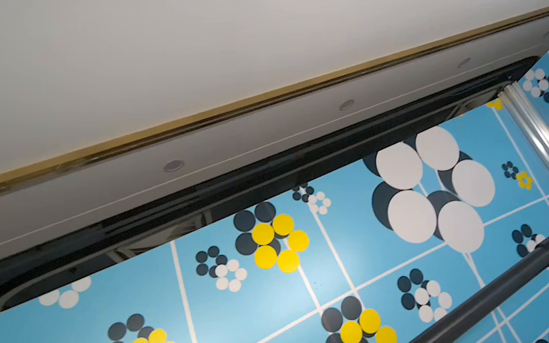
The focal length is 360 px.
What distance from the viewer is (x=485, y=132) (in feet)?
2.258

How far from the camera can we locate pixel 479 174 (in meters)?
0.648

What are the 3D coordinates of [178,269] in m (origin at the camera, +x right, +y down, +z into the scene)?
(-0.130, 0.131, 0.539)

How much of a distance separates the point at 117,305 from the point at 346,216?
348mm

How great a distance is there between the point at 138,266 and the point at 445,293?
0.471 meters

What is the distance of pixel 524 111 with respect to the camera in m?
0.691

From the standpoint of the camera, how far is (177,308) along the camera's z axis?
20.36 inches

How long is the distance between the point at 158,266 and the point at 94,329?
0.331ft

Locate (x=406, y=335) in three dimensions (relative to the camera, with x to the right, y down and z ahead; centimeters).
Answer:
(20.6, 23.7, 51.9)

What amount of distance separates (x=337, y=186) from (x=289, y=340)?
9.66 inches

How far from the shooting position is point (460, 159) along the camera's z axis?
0.657 m

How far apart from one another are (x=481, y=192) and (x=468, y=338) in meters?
0.256

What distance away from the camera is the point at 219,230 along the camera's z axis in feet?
1.854

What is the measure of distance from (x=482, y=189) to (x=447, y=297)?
0.217 m

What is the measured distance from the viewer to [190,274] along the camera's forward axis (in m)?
0.538

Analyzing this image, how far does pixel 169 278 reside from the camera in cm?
53.3

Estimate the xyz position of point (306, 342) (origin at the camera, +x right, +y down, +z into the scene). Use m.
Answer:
(0.049, 0.230, 0.508)

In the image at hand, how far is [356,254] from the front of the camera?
1.861 ft
